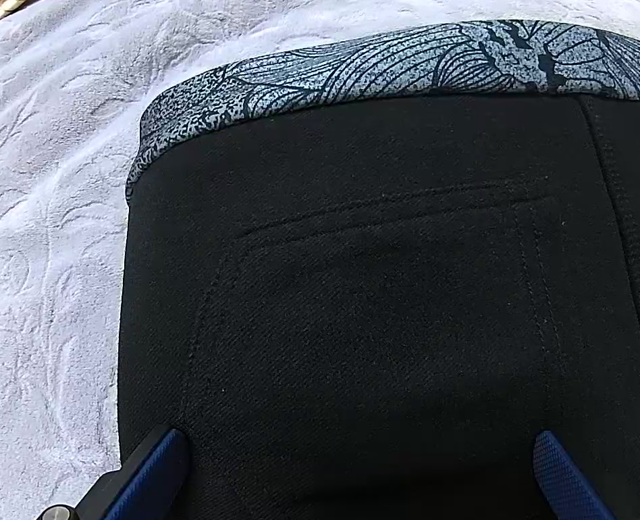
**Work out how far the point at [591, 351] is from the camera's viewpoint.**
8.9 cm

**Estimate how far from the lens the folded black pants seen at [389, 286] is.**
9.8 cm

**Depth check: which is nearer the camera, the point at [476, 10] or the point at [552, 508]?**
The point at [552, 508]

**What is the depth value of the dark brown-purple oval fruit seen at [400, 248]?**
I don't see a dark brown-purple oval fruit.

